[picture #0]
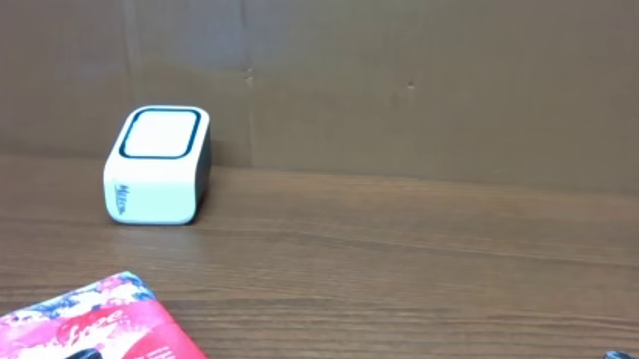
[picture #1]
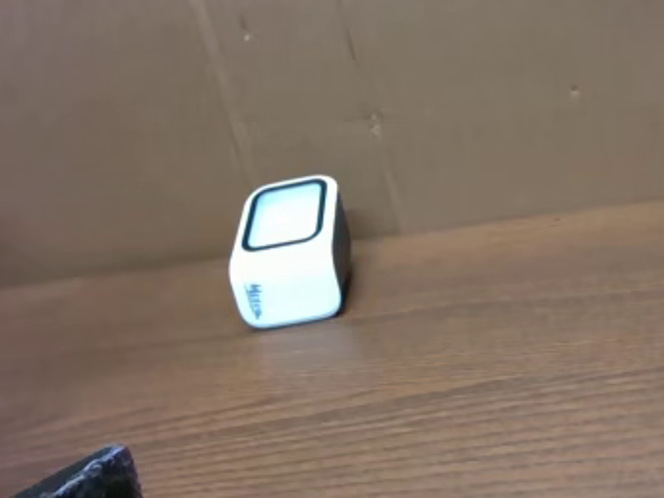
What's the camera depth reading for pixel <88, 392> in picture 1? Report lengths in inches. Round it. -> Maybe 21 inches.
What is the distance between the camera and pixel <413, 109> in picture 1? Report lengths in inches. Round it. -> That's 24 inches.
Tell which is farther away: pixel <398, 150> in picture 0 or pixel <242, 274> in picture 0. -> It would be pixel <398, 150> in picture 0.
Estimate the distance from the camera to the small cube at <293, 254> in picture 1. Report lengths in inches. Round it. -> I'd say 21 inches.
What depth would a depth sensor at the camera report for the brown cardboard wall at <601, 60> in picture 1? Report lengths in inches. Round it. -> That's 21 inches.
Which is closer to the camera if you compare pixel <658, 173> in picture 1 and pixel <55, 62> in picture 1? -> Pixel <658, 173> in picture 1 is nearer the lens.
